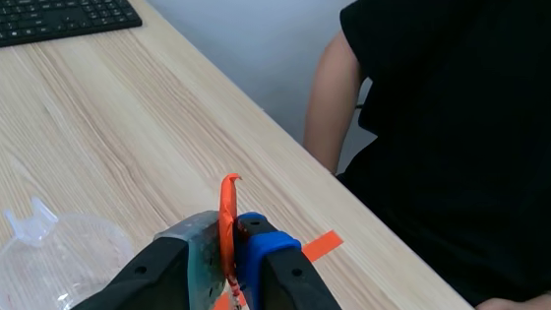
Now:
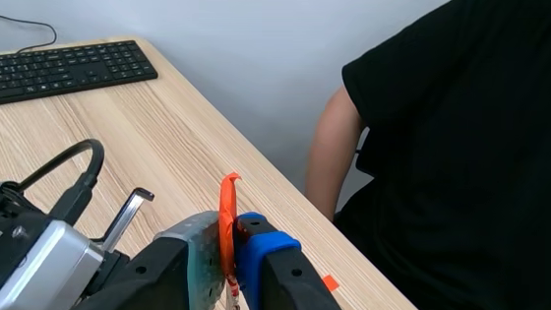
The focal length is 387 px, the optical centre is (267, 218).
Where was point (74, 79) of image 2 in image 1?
[48, 25]
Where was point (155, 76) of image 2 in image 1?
[140, 23]
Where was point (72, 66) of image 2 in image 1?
[46, 11]
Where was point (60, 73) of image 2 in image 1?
[33, 19]
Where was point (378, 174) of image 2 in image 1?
[381, 131]
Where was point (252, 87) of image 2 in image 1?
[246, 38]
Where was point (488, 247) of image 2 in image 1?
[504, 201]
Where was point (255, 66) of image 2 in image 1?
[249, 14]
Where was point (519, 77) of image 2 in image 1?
[546, 4]
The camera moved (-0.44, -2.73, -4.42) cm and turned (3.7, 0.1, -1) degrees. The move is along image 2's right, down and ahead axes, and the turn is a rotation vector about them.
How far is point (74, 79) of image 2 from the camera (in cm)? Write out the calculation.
Same point in image 1: (48, 25)
Lens distortion: small
With the camera's turn undone = (48, 25) rotated by (-3.7, -0.1, 1) degrees = (57, 51)
Disparity in y = 51 - 79 = -28 px
Pixels from centre = 51 - 218 = -167 px
Depth = (focal length * move down - pixels from centre * move ahead) / disparity = (387 * (-2.73) - (-167) * (-4.42)) / (-28) = (-1056.51 - 738.14) / (-28) = -1794.65 / (-28) = 64.1 cm
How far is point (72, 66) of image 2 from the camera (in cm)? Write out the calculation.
Same point in image 1: (46, 11)
Lens distortion: small
With the camera's turn undone = (46, 11) rotated by (-3.7, -0.1, 1) degrees = (55, 38)
Disparity in y = 38 - 66 = -28 px
Pixels from centre = 38 - 218 = -180 px
Depth = (focal length * move down - pixels from centre * move ahead) / disparity = (387 * (-2.73) - (-180) * (-4.42)) / (-28) = (-1056.51 - 795.6) / (-28) = -1852.11 / (-28) = 66.1 cm
